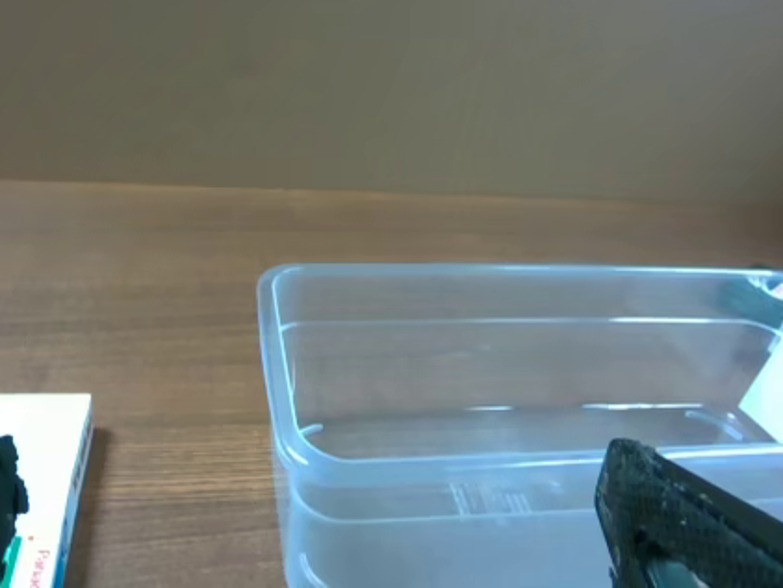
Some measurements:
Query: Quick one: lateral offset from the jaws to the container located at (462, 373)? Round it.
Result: 9cm to the right
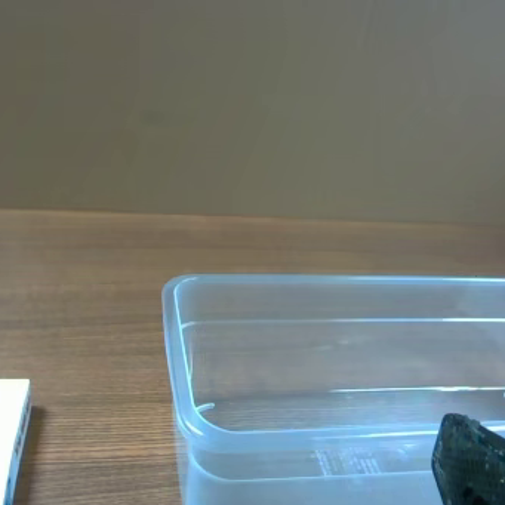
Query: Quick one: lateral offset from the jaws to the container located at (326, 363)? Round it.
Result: 9cm to the right
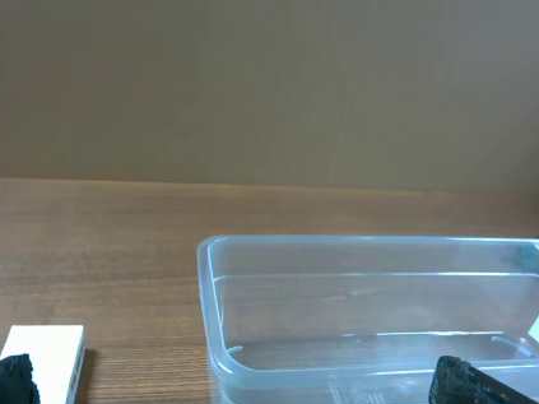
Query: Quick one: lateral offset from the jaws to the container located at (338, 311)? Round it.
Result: 9cm to the right
